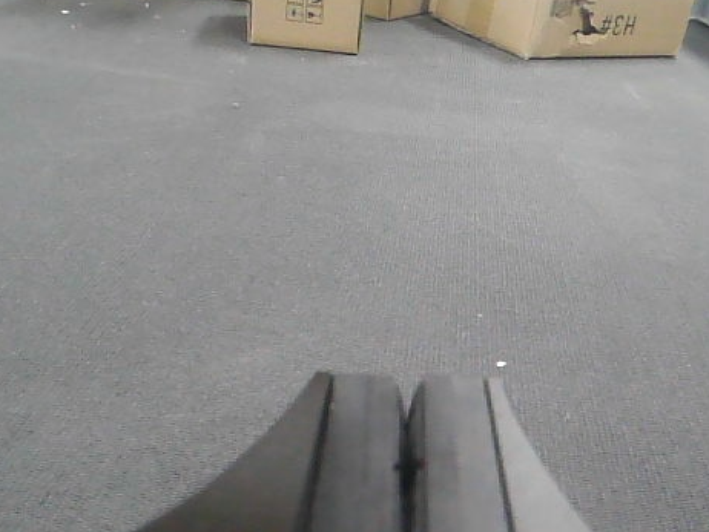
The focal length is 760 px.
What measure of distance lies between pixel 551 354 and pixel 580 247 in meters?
0.126

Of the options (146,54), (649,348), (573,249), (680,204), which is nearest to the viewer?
(649,348)

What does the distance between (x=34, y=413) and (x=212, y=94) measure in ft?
1.339

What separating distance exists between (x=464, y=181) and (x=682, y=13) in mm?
609

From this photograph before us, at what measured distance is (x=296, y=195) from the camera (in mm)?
487

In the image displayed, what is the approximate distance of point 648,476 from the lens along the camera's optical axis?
0.292 m

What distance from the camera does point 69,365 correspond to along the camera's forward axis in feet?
1.044

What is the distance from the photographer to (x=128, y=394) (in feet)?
1.002

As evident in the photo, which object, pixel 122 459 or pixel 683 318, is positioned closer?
pixel 122 459

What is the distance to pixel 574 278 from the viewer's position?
43.0 cm

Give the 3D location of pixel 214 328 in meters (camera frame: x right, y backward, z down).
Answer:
(-0.064, -0.351, 0.029)

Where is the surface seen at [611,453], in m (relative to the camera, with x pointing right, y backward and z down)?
(0.103, -0.302, 0.075)

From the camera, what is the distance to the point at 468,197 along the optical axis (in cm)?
51.4

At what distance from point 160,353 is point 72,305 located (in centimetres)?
5.6

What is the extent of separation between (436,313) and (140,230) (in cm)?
17.2

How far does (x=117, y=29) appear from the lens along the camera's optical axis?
802 millimetres

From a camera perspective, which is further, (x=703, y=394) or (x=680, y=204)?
(x=680, y=204)

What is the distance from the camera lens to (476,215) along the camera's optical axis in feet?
1.609

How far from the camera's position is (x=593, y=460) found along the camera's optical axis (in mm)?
295

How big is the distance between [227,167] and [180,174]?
3.2 cm

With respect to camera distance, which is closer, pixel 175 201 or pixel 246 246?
pixel 246 246

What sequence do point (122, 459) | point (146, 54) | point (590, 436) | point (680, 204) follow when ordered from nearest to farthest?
point (122, 459) < point (590, 436) < point (680, 204) < point (146, 54)

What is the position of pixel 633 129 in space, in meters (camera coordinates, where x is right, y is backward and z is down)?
(0.256, -0.689, -0.126)
